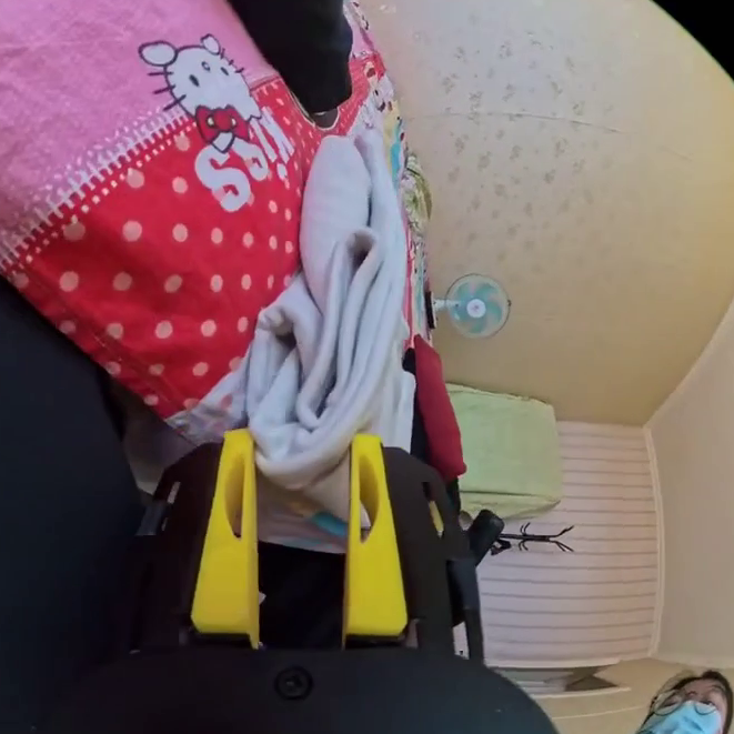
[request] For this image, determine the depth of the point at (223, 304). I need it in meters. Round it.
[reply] About 0.13 meters.
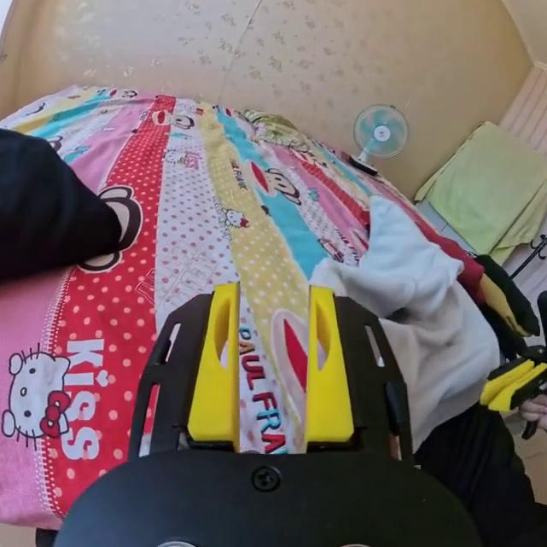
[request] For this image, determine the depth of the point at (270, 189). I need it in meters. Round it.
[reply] About 0.59 meters.
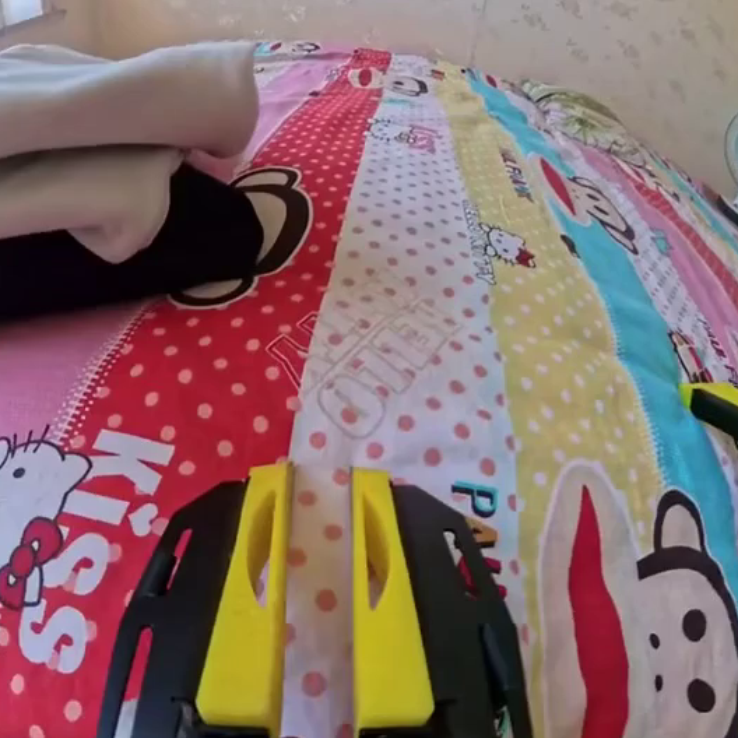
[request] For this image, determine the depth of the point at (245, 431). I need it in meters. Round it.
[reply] About 0.16 meters.
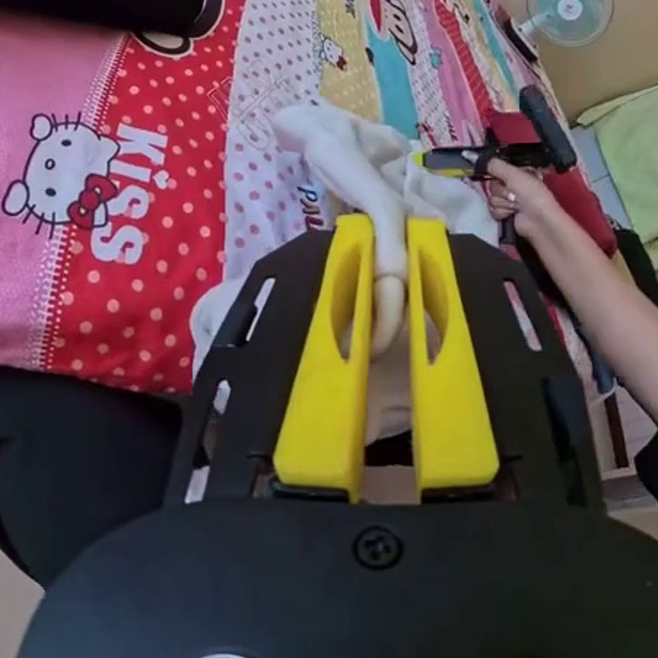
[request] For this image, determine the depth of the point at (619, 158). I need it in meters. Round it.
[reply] About 1.73 meters.
